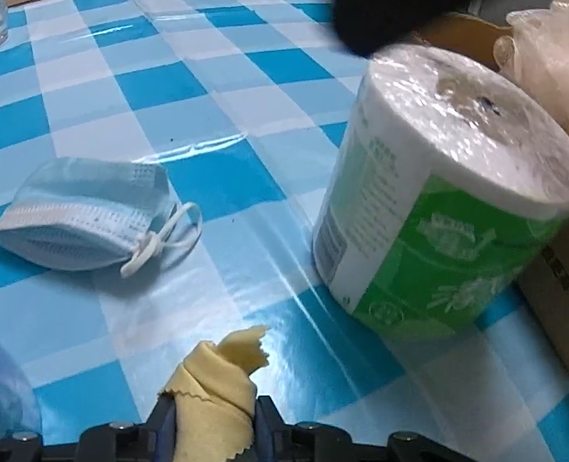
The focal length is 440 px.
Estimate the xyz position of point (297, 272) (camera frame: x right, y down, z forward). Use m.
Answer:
(0.006, 0.020, 0.215)

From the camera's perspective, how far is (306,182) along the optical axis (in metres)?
0.261

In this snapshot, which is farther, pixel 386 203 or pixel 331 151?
pixel 331 151

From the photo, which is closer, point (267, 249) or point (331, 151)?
point (267, 249)

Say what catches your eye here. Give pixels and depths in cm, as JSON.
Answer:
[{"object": "yellow cloth", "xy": [216, 407], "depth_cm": 13.1}, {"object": "paper roll", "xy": [442, 198], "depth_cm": 13.9}]

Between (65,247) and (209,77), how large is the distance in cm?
19.5

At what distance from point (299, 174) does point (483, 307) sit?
0.131 m

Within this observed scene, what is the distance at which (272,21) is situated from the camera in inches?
16.56

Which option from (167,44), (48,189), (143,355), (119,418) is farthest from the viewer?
(167,44)

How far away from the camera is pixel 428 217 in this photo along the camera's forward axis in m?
0.146

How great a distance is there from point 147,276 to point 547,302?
0.692ft

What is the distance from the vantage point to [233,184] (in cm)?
24.8

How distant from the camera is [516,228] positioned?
0.137 metres

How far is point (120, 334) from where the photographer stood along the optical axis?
0.581 ft

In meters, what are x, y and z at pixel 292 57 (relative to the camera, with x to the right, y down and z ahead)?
(0.011, -0.152, 0.368)

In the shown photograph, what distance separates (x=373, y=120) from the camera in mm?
151

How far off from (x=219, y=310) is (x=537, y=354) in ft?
0.572

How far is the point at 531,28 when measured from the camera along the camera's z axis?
30.1 centimetres
